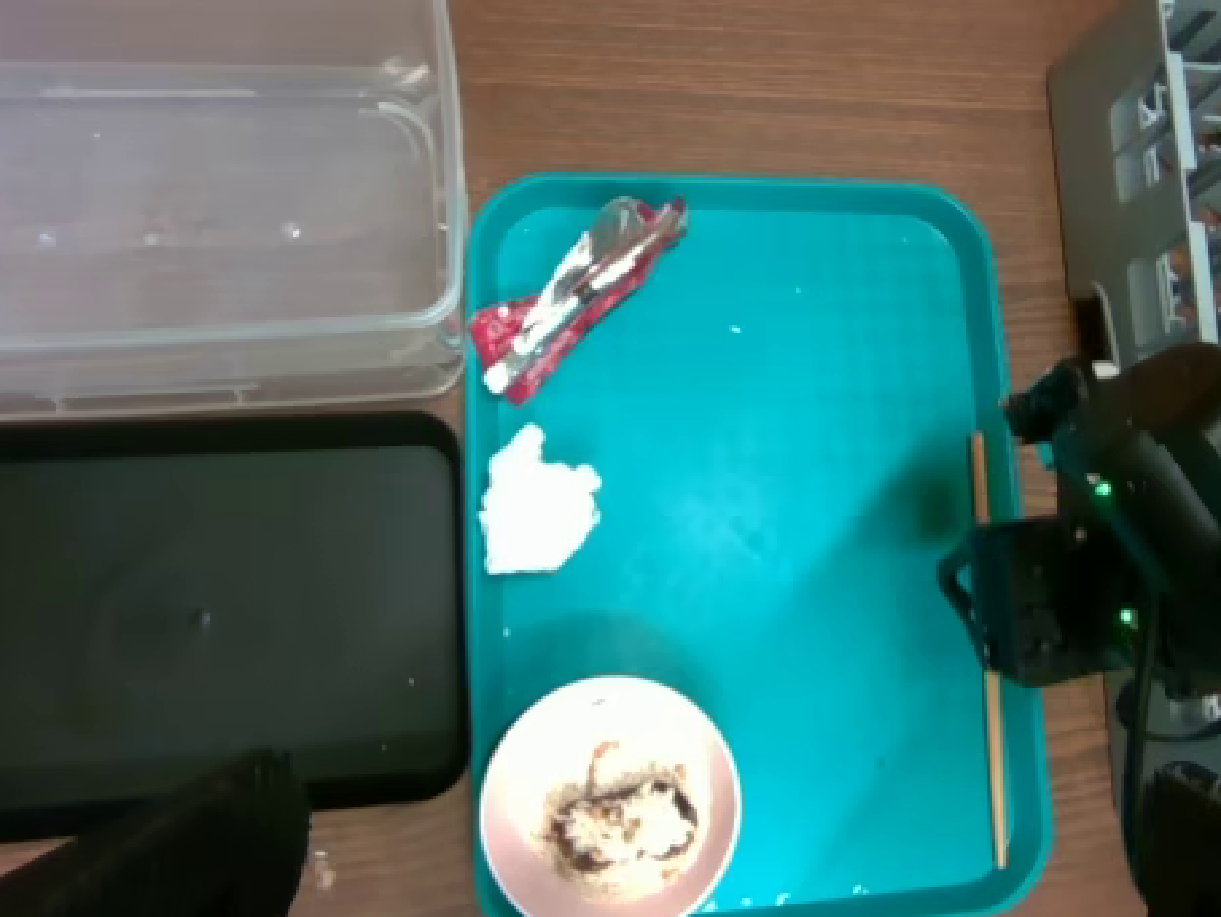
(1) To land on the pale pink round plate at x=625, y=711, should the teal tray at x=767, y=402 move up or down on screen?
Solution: down
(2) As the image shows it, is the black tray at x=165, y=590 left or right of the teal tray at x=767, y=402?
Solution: left
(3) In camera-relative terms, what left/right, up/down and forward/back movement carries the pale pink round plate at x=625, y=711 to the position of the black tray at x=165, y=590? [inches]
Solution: left: 9.0 inches, then up: 2.3 inches, then back: 0.0 inches
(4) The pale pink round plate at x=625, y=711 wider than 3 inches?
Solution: yes
